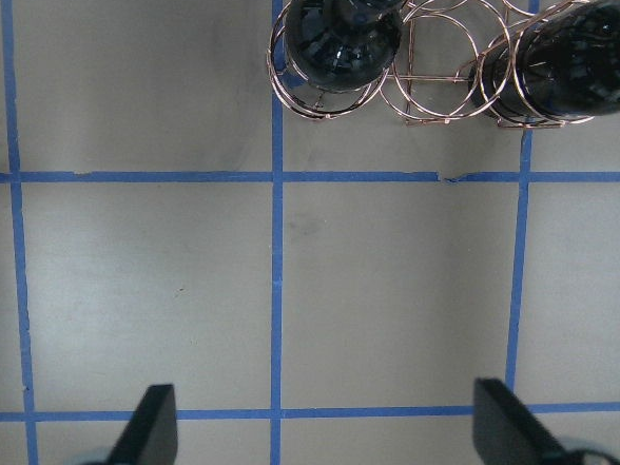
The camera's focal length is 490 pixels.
What lateral offset do the fingertips have to make up to be aligned with the bottle at (342,21)?

Right 0.017 m

0.064 m forward along the gripper axis — would that still leave it short of the bottle at (342,21)? Answer yes or no.

Yes

How far vertically does the bottle at (342,21) sit from the gripper's forward line, in the gripper's own frame?

Up 0.148 m

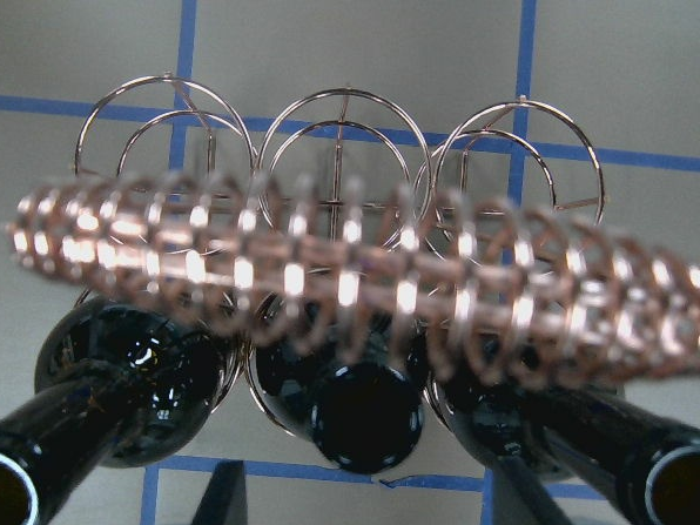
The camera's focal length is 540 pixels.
What lateral offset do the fingertips have to make up to be aligned with the bottle at (129,378)?

Left 0.078 m

0.01 m forward along the gripper axis — would that still leave it short of the bottle at (129,378)? Answer yes or no.

Yes

How far vertically does the bottle at (129,378) sit from the gripper's forward line, in the gripper's own frame?

Up 0.025 m

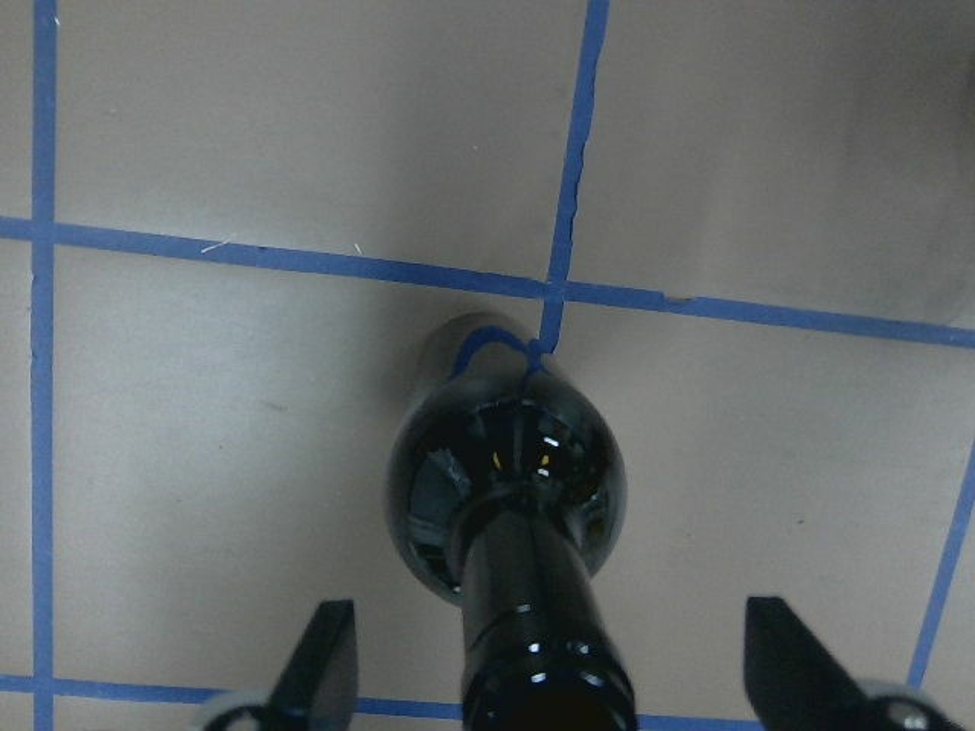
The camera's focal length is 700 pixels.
What lateral offset do the fingertips have to make up to be aligned with the bottle at (506,506)?

Left 0.009 m

How far vertically does the bottle at (506,506) sit from the gripper's forward line, in the gripper's own frame?

Up 0.024 m

